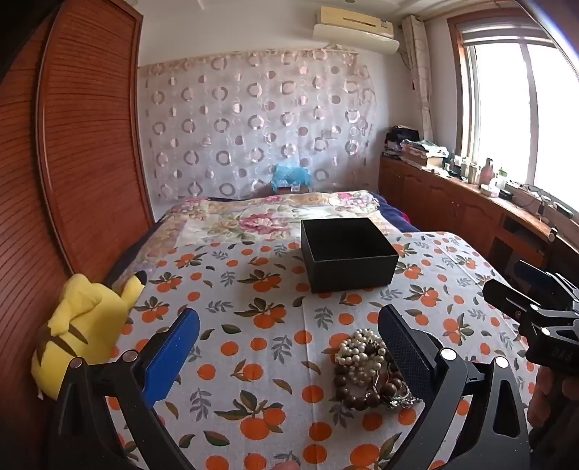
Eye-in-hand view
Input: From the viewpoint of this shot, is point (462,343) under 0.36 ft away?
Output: no
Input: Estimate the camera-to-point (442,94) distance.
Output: approx. 4.5 ft
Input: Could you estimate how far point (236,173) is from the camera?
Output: approx. 6.7 ft
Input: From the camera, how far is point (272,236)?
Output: approx. 3.5 ft
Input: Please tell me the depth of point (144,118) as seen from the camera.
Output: approx. 5.1 ft
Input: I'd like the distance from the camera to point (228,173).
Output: approx. 6.6 ft
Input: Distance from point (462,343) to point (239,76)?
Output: approx. 7.4 ft
